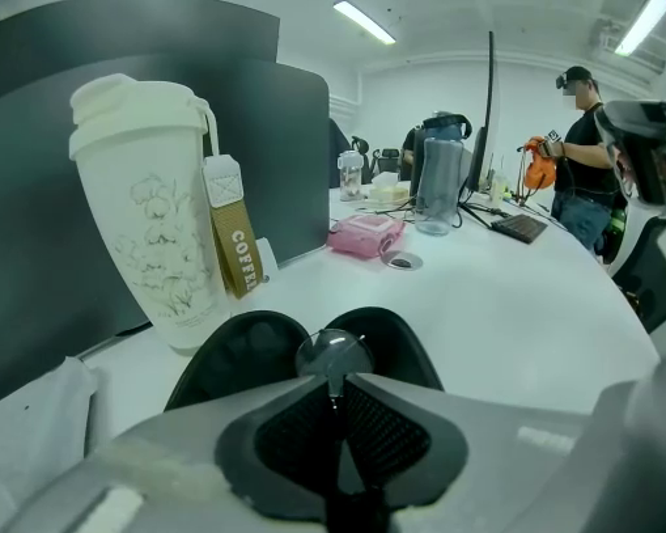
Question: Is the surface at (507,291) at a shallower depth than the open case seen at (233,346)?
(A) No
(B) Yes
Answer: A

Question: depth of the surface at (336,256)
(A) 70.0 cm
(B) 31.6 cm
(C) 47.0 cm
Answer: B

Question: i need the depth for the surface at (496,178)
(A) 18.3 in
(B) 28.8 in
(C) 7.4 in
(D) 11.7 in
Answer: B

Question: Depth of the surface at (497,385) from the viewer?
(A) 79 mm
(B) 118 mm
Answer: B

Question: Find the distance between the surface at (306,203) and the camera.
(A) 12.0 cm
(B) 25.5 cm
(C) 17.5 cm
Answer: B

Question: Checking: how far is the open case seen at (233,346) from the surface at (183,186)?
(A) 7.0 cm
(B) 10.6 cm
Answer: B

